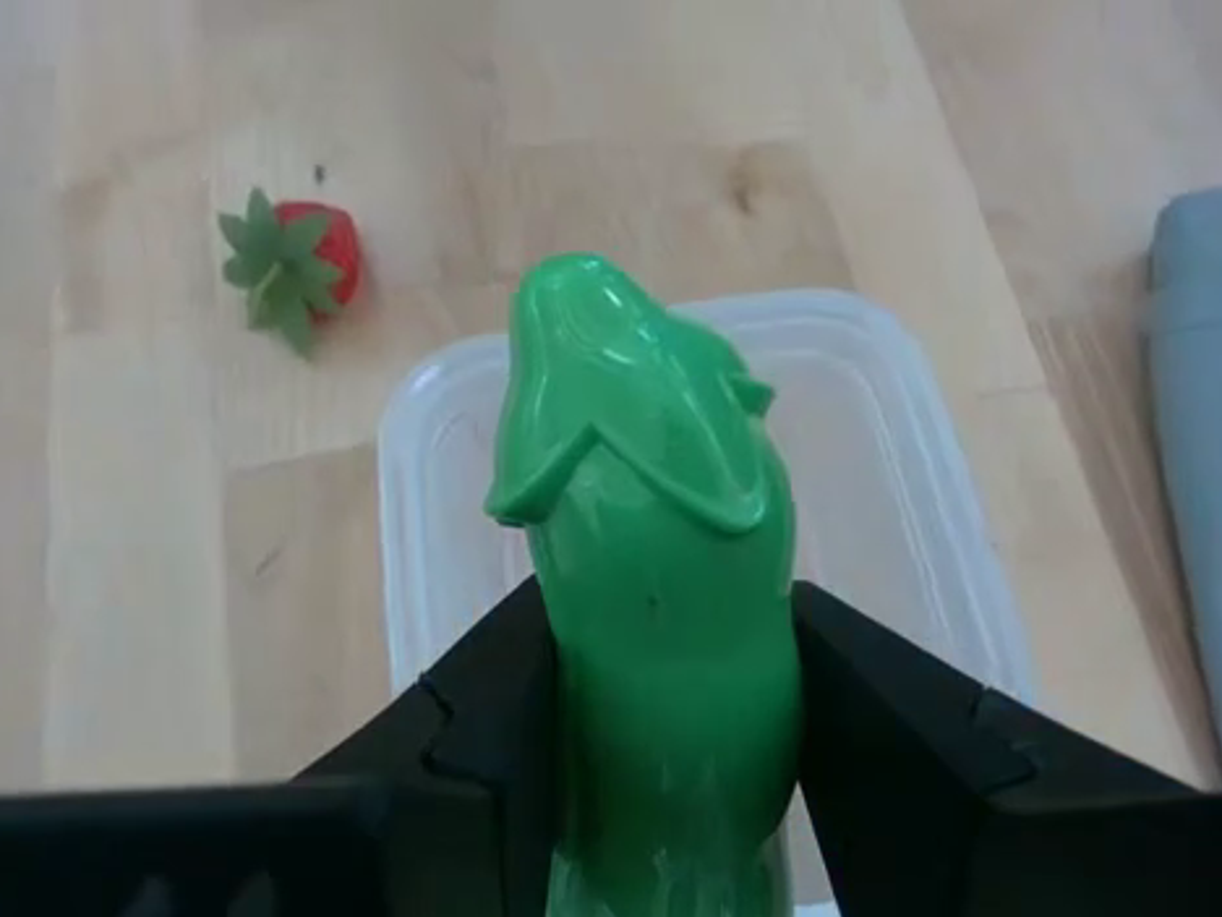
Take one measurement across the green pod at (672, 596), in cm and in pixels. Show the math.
True span ≈ 2.6 cm
Endpoints: (544, 601), (792, 592)
Span in the image = sqrt((792 - 544)^2 + (601 - 592)^2) = 248 px
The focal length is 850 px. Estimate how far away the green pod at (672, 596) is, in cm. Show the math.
Distance = focal length * true span / span in the image = 850 * 2.6 / 248 = 8.9 cm
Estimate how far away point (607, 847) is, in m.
0.092
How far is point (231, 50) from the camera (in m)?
0.285
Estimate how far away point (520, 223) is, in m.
0.263
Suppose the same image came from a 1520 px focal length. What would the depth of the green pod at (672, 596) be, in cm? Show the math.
Distance = focal length * true span / span in the image = 1520 * 2.6 / 248 = 15.9 cm
